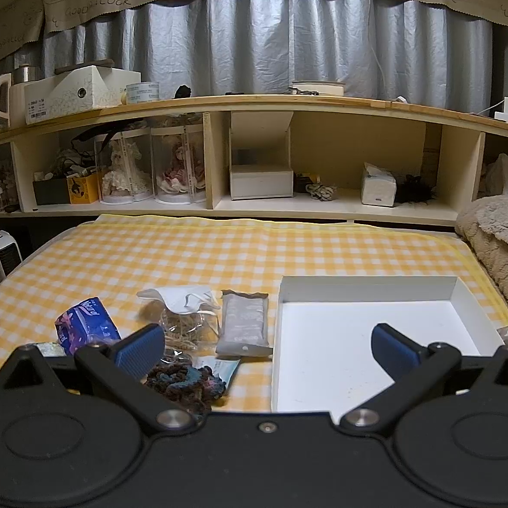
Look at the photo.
farther target (the white box near x=89, y=87, the pale pouch near x=242, y=331) ... the white box
the pale pouch near x=242, y=331 span across ... 6.9 cm
the blue packet near x=87, y=323 depth estimate ... 38.2 cm
